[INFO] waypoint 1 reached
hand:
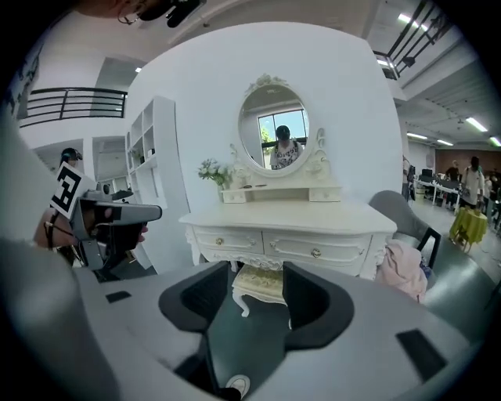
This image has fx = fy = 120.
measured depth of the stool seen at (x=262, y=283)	52.4 cm
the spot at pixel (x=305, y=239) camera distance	37.2 cm
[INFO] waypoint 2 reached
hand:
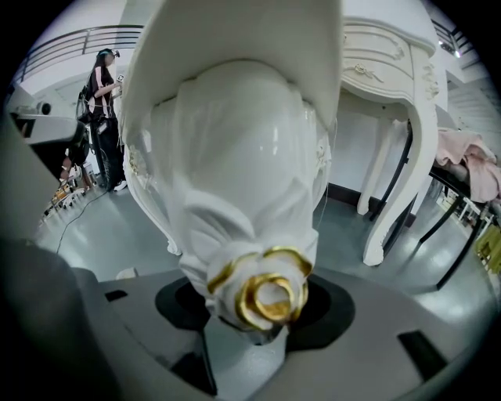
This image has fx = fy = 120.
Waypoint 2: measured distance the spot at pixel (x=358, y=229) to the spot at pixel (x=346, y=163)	38.1 cm
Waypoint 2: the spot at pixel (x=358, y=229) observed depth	50.0 cm
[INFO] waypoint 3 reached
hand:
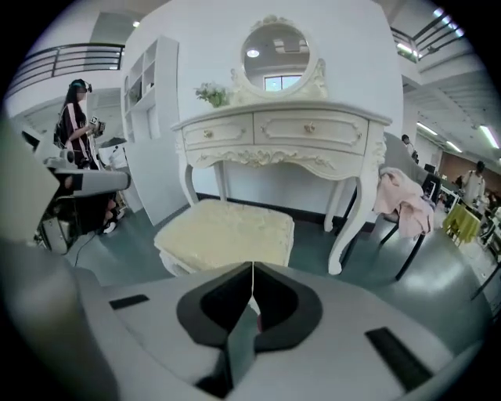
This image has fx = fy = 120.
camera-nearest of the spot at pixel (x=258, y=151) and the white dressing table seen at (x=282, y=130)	the white dressing table seen at (x=282, y=130)
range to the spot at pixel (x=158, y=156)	88.6 cm
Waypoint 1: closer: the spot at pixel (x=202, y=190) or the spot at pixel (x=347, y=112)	the spot at pixel (x=347, y=112)
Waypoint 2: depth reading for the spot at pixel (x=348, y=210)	61.1 cm
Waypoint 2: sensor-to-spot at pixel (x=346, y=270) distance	35.3 cm
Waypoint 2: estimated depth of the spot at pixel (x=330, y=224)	55.0 cm
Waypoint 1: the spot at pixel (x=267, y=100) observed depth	62.7 cm
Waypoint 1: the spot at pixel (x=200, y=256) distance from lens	66.2 cm
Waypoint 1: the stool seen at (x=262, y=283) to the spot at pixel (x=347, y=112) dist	105.1 cm
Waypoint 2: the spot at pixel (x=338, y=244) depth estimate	45.8 cm
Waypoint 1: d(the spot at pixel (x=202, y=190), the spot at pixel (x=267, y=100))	89.1 cm
